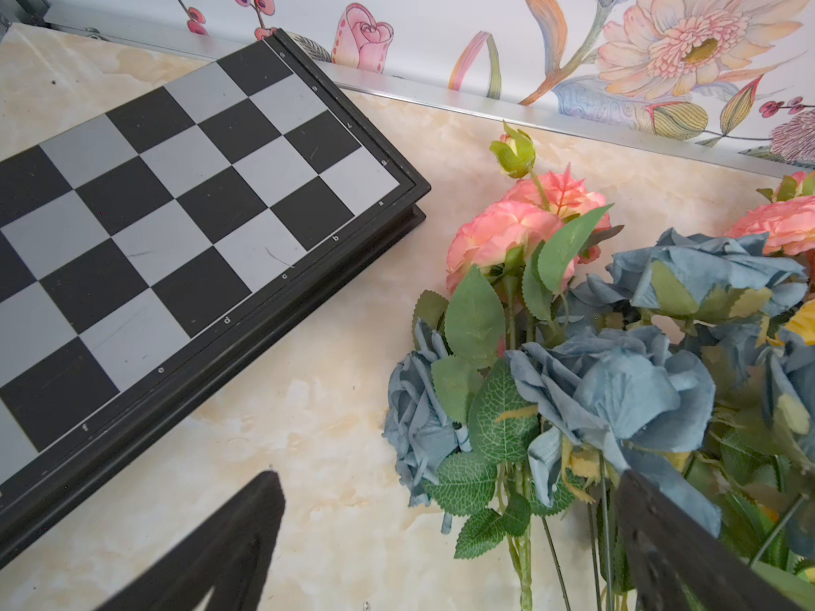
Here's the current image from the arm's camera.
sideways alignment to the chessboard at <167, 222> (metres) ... 0.157 left
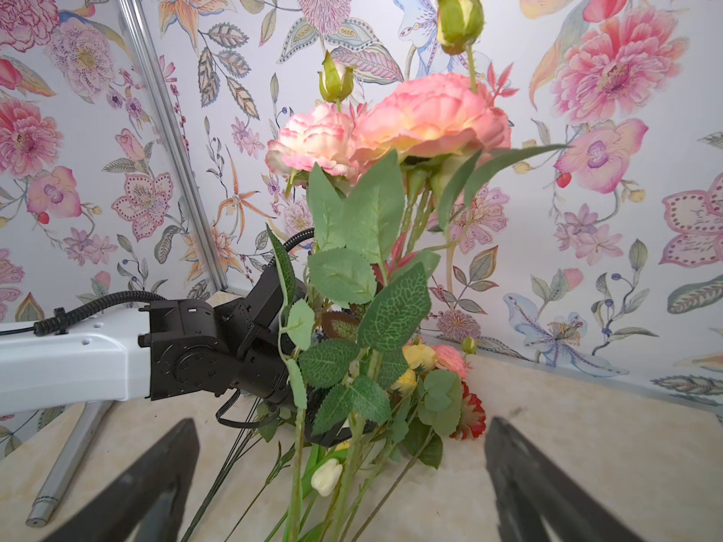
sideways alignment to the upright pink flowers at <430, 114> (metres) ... 0.042 right
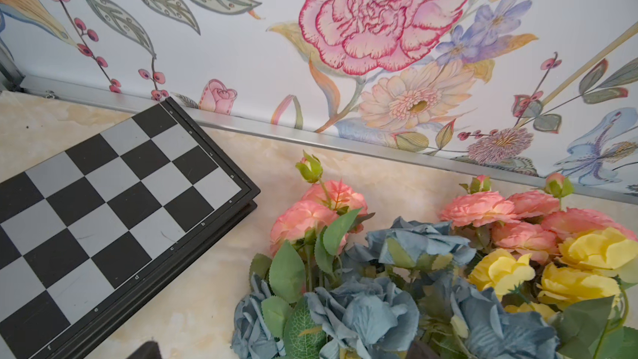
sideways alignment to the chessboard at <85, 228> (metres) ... 0.178 left
